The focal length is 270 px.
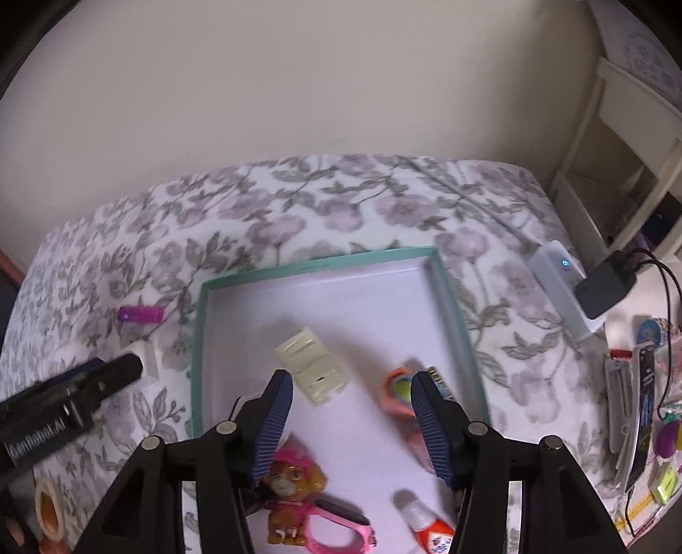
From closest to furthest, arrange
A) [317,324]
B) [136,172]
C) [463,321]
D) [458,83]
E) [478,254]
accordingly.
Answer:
[463,321] → [317,324] → [478,254] → [458,83] → [136,172]

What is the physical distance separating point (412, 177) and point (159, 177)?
17.50 inches

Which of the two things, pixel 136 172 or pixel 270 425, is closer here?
pixel 270 425

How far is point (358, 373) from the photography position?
0.213 m

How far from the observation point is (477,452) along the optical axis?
0.190 feet

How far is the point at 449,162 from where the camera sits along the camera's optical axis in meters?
0.371

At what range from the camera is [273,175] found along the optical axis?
0.371 meters

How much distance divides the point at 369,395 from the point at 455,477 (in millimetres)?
154

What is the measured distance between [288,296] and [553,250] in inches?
11.66

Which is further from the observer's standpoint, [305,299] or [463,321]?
[305,299]

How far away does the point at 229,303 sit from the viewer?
257 millimetres

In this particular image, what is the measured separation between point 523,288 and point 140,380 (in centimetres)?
41.3

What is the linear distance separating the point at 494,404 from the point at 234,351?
0.786 ft

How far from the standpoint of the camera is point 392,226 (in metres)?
0.299

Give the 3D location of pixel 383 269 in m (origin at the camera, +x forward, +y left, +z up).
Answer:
(0.261, -0.041, 0.007)

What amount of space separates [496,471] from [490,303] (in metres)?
0.223

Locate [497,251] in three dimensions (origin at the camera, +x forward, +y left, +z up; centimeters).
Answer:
(27.5, -18.0, 3.3)

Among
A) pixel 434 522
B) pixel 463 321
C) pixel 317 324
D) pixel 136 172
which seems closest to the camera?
pixel 434 522

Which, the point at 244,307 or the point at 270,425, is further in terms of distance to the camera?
the point at 244,307

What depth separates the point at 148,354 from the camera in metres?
0.223

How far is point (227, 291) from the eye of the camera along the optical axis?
0.254 m

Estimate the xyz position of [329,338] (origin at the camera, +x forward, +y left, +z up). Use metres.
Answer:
(0.231, 0.010, -0.053)

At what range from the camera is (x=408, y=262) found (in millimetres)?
258
